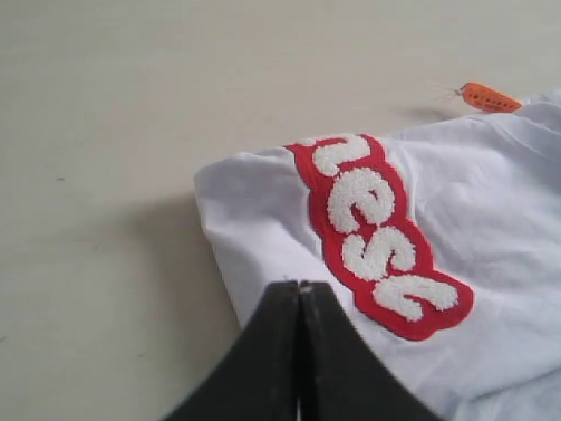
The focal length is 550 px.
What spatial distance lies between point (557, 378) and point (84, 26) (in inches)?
17.17

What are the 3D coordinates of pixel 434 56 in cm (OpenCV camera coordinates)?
(14.0, -14.0, 48.8)

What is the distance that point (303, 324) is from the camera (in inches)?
3.85

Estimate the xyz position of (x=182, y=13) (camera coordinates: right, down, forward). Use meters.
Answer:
(-0.089, -0.177, 0.490)

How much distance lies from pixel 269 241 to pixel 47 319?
0.430 feet

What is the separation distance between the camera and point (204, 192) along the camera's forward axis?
34.0cm

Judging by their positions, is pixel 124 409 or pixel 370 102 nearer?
pixel 124 409

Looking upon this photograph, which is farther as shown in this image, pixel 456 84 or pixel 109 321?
pixel 456 84

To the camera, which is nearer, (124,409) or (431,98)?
(124,409)

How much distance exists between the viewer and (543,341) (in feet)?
1.012

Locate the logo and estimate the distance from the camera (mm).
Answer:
[378, 231], 342 mm

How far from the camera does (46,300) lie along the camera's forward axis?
1.066ft

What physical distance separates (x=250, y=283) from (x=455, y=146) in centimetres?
18.0

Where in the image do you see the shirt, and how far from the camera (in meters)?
[499, 235], 0.347 meters

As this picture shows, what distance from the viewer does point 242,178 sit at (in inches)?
13.08

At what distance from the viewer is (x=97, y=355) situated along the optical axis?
0.310 meters

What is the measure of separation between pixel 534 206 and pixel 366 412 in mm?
331

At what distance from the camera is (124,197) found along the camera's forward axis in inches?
14.57

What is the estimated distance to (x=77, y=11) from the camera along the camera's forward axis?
47.7 centimetres
